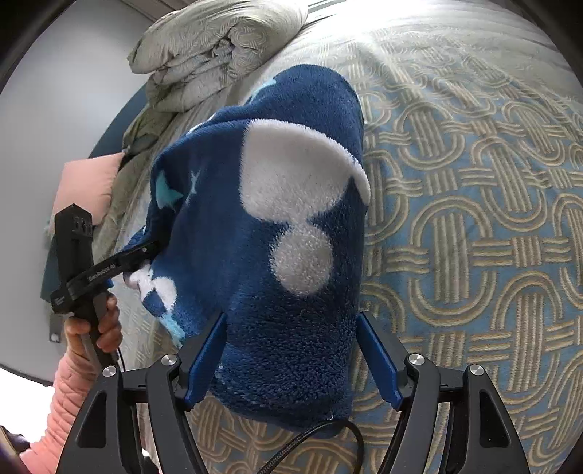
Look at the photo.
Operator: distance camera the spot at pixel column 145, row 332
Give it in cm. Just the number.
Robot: 27.6
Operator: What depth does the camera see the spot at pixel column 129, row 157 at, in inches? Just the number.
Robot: 32.5
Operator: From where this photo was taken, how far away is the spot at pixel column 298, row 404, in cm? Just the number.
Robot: 9.3
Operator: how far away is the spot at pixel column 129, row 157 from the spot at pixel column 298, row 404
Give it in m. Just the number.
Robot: 1.216
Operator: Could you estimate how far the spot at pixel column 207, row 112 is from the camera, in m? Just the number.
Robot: 0.504
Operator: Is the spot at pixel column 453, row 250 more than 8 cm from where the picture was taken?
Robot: Yes
